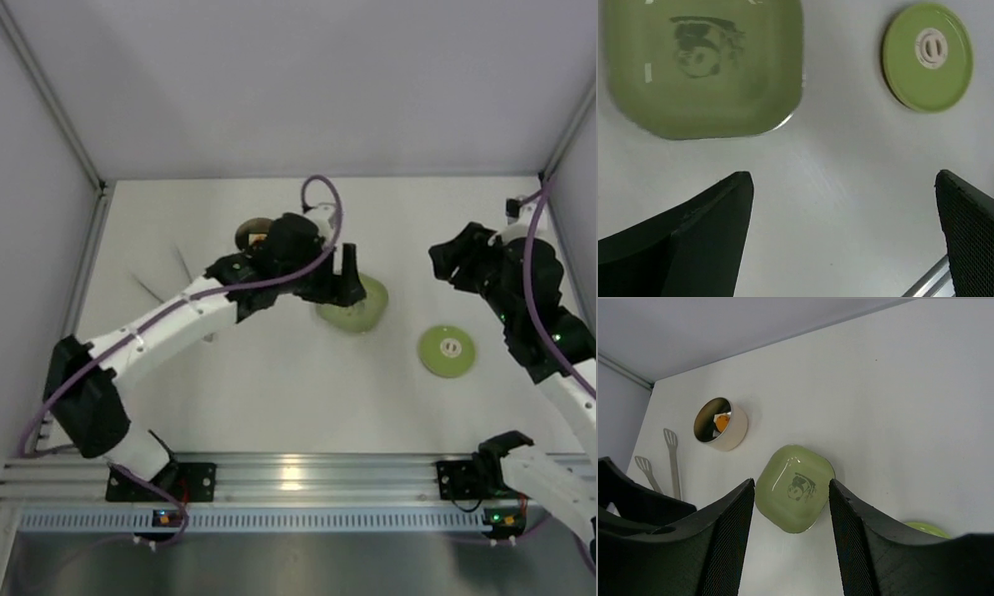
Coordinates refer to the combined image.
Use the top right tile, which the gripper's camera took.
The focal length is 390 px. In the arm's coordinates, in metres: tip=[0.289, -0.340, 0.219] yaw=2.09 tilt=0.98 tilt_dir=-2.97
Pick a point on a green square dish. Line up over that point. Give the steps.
Green square dish: pixel (700, 56)
Where the gripper would land: (736, 159)
Error right in the image ≈ -0.031 m
Error up in the image ≈ 0.083 m
Image right, in the arm's axes = (cos(yaw), sin(yaw)) = (cos(2.09), sin(2.09)) = (-0.496, 0.868)
Image up, in the arm's axes = (-sin(yaw), cos(yaw)) = (-0.868, -0.496)
Move = error right × image right + error up × image up = -0.031 × (-0.496, 0.868) + 0.083 × (-0.868, -0.496) = (-0.057, -0.068) m
Target = tip + move = (0.289, -0.340) + (-0.057, -0.068) = (0.232, -0.408) m
Length of the move = √((-0.057)² + (-0.068)²) = 0.089 m
Lined up before moving (within 0.02 m)? 0.089 ≥ 0.02, so no
